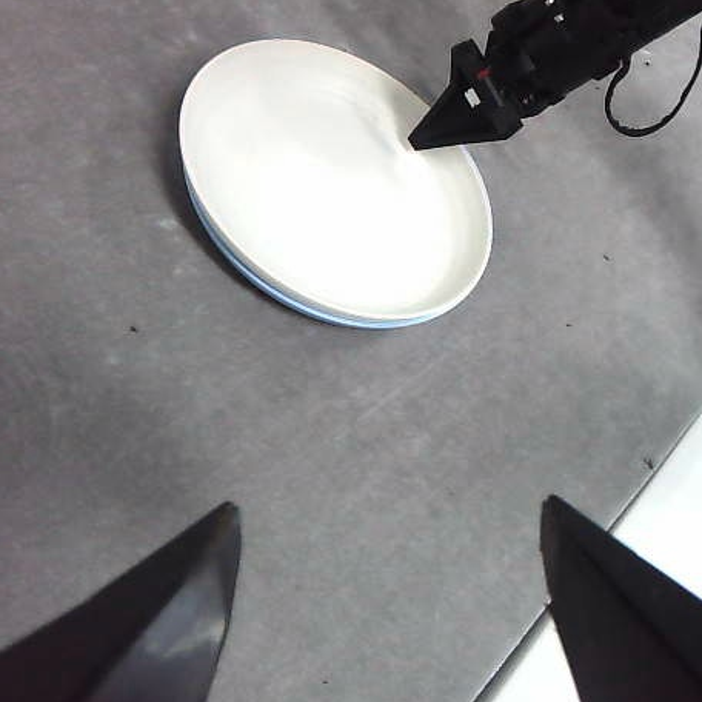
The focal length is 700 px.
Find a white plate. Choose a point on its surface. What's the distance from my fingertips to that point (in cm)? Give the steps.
Where the fingertips would meet: at (398, 519), depth ≈ 12.3 cm
White plate: at (359, 228), depth ≈ 44.7 cm
Ahead = object depth − fingertip depth = 44.7 − 12.3 = 32.4 cm
Right of the fingertips ≈ -2.3 cm
Down from the fingertips ≈ -10.9 cm
Distance = √(ahead² + right² + down²) = √(32.4² + (-2.3)² + (-10.9)²) = 34.3 cm
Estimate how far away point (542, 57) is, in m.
0.426
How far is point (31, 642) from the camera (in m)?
0.079
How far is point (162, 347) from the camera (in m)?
0.362
